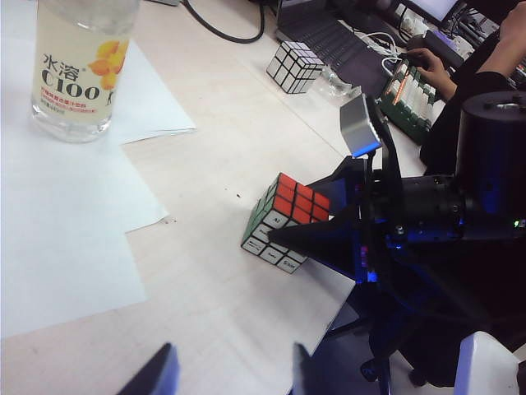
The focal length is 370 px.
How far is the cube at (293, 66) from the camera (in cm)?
61.7
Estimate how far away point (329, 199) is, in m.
0.367
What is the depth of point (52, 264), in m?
0.252
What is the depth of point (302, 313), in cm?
33.2
